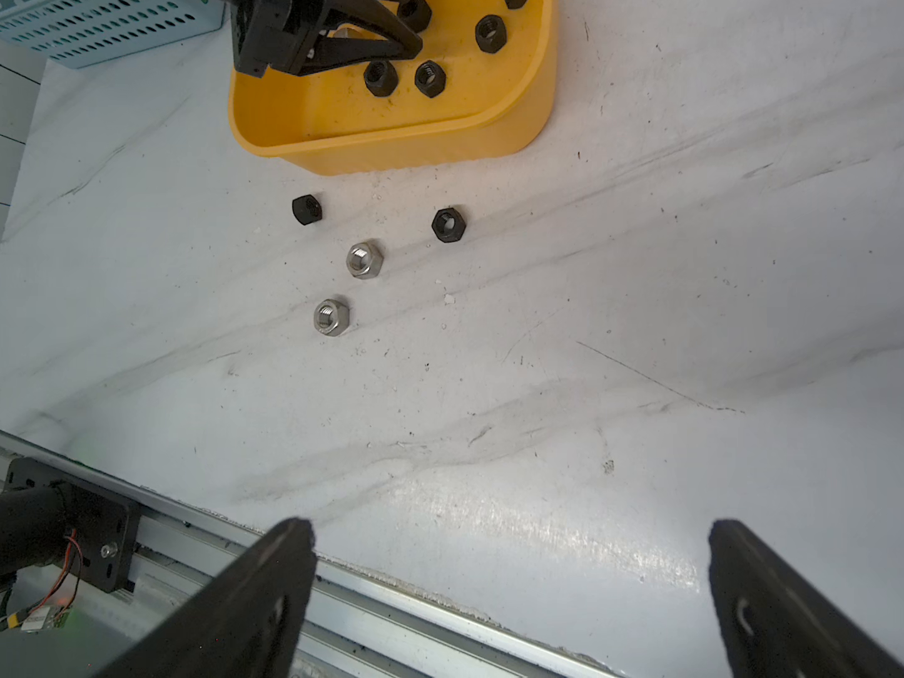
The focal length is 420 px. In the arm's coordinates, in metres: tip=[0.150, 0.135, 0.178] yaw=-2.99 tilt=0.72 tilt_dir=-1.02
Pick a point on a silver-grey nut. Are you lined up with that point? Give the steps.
Silver-grey nut: at (333, 322)
Spot straight below the gripper: (602, 448)
Error right in the picture ~ -0.195 m
Error up in the picture ~ 0.076 m
Picture right, in the arm's axes = (cos(yaw), sin(yaw)) = (cos(-2.99), sin(-2.99)) = (-0.989, -0.151)
Picture up, in the arm's axes = (-sin(yaw), cos(yaw)) = (0.151, -0.989)
Move = error right * picture right + error up * picture up = -0.195 * (-0.989, -0.151) + 0.076 * (0.151, -0.989) = (0.204, -0.046) m
Target = tip + move = (0.150, 0.135) + (0.204, -0.046) = (0.354, 0.089) m
Length of the move = sqrt(0.204**2 + (-0.046)**2) = 0.209 m
Lined up (within 0.02 m)? 0.209 >= 0.02, so no
